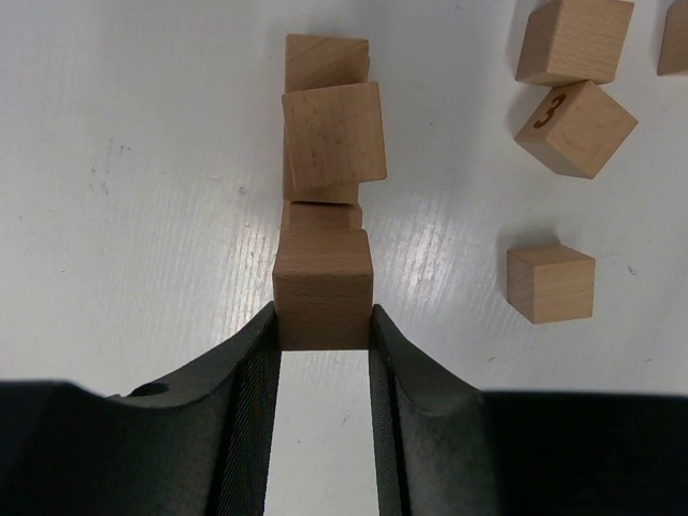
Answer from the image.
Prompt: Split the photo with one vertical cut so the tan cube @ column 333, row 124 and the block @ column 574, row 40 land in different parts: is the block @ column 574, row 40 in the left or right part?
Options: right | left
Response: right

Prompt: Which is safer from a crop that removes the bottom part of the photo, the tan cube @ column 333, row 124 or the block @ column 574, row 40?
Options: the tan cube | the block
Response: the block

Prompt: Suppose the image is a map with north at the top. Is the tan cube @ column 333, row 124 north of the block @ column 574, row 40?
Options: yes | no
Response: no

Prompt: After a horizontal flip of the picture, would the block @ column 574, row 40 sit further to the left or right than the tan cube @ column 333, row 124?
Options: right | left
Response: left

